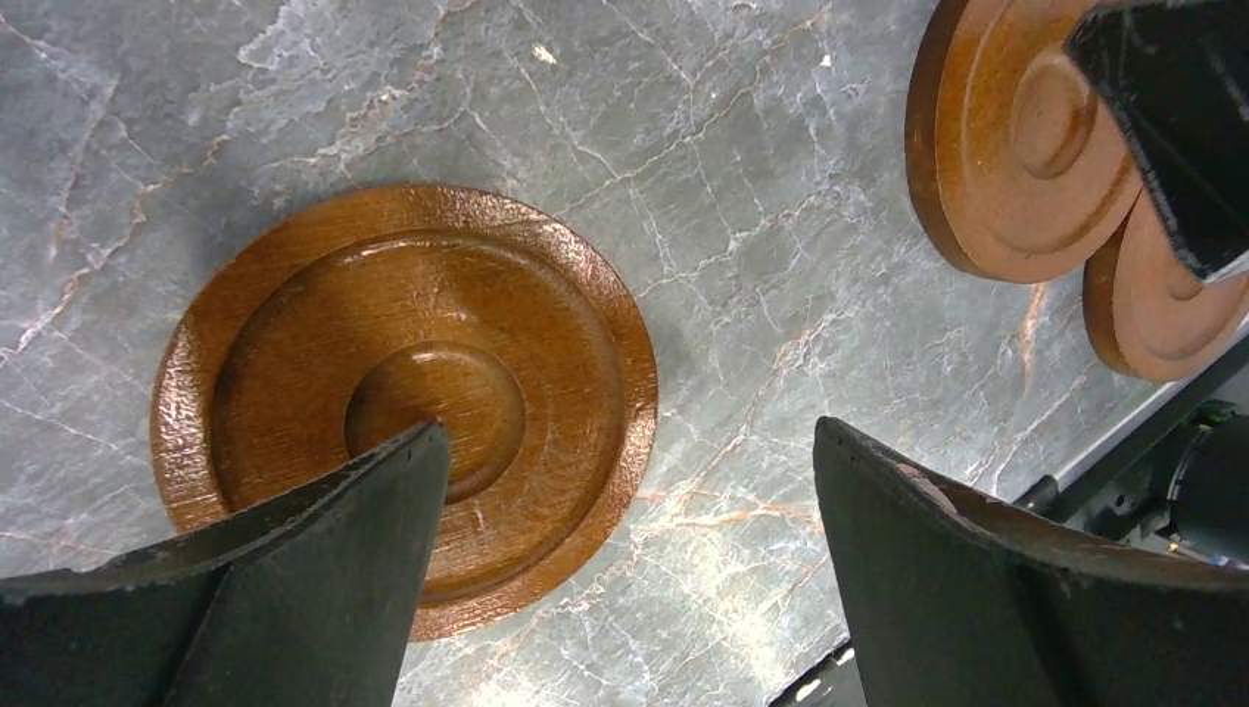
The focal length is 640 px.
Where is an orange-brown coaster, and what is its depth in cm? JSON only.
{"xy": [419, 305], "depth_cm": 14.1}
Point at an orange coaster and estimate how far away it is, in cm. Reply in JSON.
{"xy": [1159, 320], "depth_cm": 25.6}
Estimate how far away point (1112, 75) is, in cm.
16.0
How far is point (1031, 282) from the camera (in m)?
0.215
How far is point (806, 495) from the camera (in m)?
0.212
